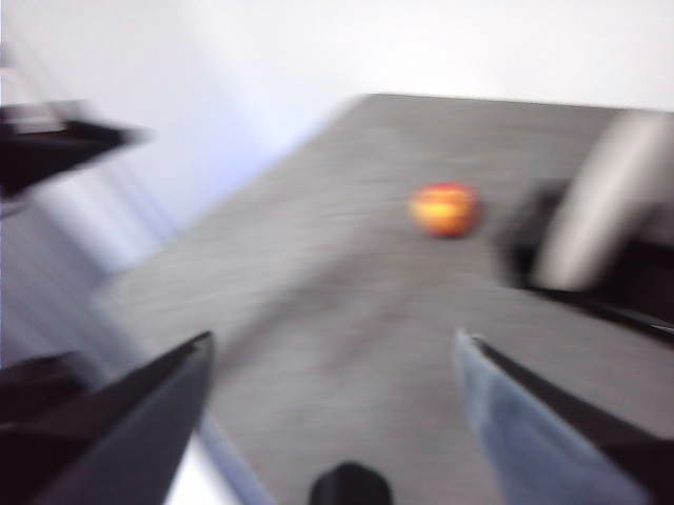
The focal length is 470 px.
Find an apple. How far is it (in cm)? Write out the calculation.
Location: (444, 208)
Edge pixels: (444, 182), (444, 238)
Size in the image = 238 - 182 = 56 px
True size: about 7.5 cm
Distance from the camera = focal length * true size / size in the image = 470 * 7.5 / 56 = 62.9 cm
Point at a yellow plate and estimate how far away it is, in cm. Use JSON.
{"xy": [600, 201], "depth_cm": 37.8}
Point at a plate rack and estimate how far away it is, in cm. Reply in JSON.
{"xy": [632, 274], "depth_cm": 50.5}
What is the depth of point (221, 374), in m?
0.621
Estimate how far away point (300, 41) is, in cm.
118.3
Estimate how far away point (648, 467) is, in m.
0.067
